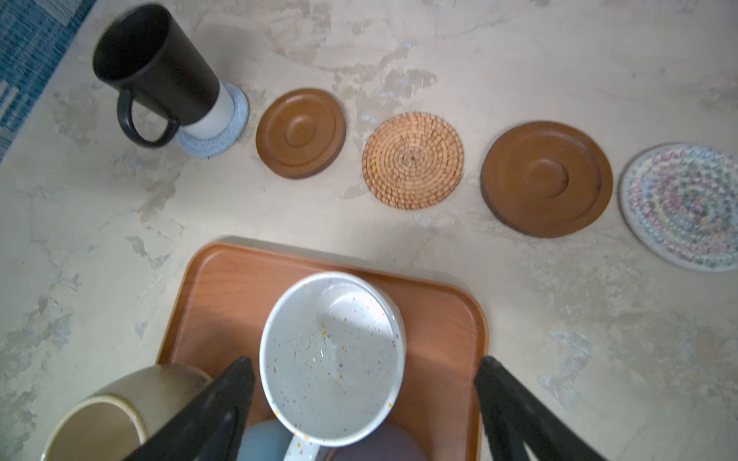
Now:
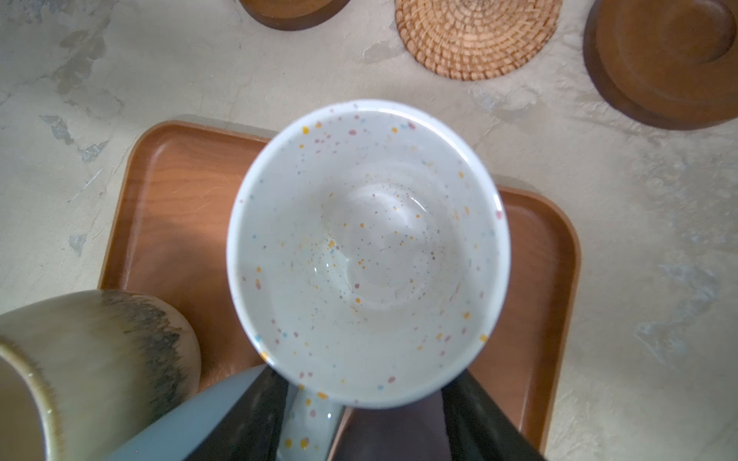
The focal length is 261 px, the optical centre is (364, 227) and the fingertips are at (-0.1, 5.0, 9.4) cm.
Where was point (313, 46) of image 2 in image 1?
[311, 189]
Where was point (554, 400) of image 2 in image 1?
[480, 443]
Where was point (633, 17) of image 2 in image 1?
[506, 170]
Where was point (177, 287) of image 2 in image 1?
[211, 360]
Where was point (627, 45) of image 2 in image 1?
[504, 188]
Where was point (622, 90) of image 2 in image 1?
[504, 216]
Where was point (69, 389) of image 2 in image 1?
[154, 428]
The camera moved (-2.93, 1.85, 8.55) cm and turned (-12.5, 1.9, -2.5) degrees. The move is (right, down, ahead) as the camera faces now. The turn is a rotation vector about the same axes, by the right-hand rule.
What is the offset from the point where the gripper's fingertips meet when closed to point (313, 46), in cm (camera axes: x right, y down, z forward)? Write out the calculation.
Match in image 1: (311, 189)
Lens distortion: small, but non-square pixels can throw off triangulation
Depth by eye ≈ 19.2 cm
Right of the camera ≈ -3.8 cm
Down from the camera ≈ -12.5 cm
Offset = (right, down, depth) - fingertips = (-3.8, -12.5, 19.2) - (-0.1, 5.0, 9.4) = (-3.7, -17.5, 9.8) cm
Would the fingertips close on that exact spot? no
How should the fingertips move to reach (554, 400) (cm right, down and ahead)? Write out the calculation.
Match in image 1: (480, 443)
Lens distortion: small
Corrected for the turn = (480, 443) rotated by (12.5, -1.9, 2.5) degrees = (448, 362)
Parallax in x = 448 - 554 = -106 px
Pixels from centre = 448 - 364 = 84 px
Depth = (focal length * move right - pixels from centre * move ahead) / parallax = (261 * (-2.93) - 84 * 8.55) / (-106) = (-764.73 - 718.2) / (-106) = -1482.93 / (-106) = 14.0 cm
Right of the camera ≈ 10.2 cm
Down from the camera ≈ 8.8 cm
Offset = (right, down, depth) - fingertips = (10.2, 8.8, 14.0) - (-0.1, 5.0, 9.4) = (10.3, 3.8, 4.6) cm
Would the fingertips close on that exact spot? no
